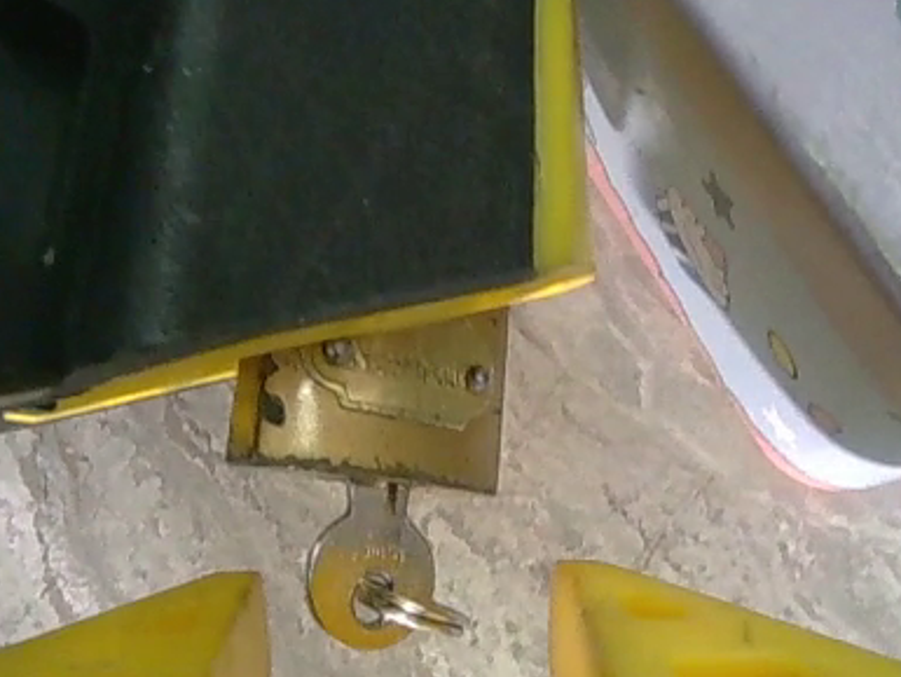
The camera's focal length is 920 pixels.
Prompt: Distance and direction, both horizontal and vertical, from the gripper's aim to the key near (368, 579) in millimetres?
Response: left: 4 mm and up: 10 mm

